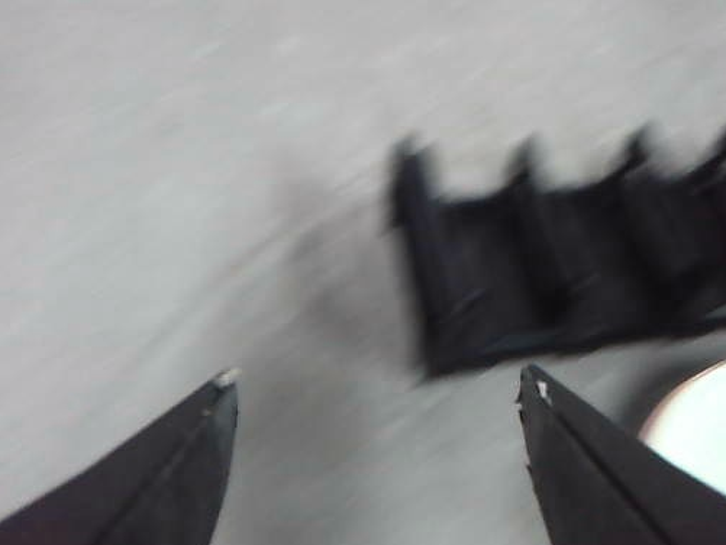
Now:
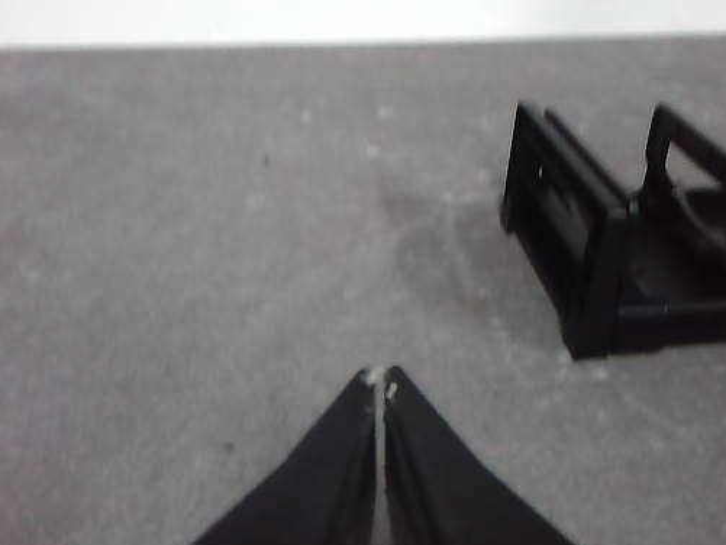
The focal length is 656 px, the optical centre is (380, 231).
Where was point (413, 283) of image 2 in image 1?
[303, 296]
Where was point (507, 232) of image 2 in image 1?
[393, 229]
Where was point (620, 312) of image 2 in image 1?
[462, 352]
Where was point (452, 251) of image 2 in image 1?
[340, 255]
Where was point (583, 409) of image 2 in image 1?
[425, 431]
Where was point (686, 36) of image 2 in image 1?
out of view
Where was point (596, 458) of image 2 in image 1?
[427, 478]
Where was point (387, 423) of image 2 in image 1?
on the gripper
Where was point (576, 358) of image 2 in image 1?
[427, 379]
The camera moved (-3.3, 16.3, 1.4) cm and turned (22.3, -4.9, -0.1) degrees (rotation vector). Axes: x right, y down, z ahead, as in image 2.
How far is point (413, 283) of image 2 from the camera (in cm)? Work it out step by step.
Same point in image 1: (303, 296)
Lens distortion: small
Without the rotation = (303, 296) rotated by (-22.3, 4.9, 0.1) degrees = (354, 578)
Shift in y = 578 − 283 = 295 px
Pixels from centre = 578 − 231 = 347 px
Depth = (focal length × move down − pixels from centre × move ahead) / shift = (656 × 16.3 − 347 × 1.4) / 295 = (10692.8 − 485.8) / 295 = 10207 / 295 = 34.6 cm
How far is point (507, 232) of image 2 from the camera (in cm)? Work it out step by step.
Same point in image 1: (393, 229)
Lens distortion: small
Without the rotation = (393, 229) rotated by (-22.3, 4.9, 0.1) degrees = (453, 499)
Shift in y = 499 − 232 = 267 px
Pixels from centre = 499 − 231 = 268 px
Depth = (focal length × move down − pixels from centre × move ahead) / shift = (656 × 16.3 − 268 × 1.4) / 267 = (10692.8 − 375.2) / 267 = 10317.6 / 267 = 38.6 cm
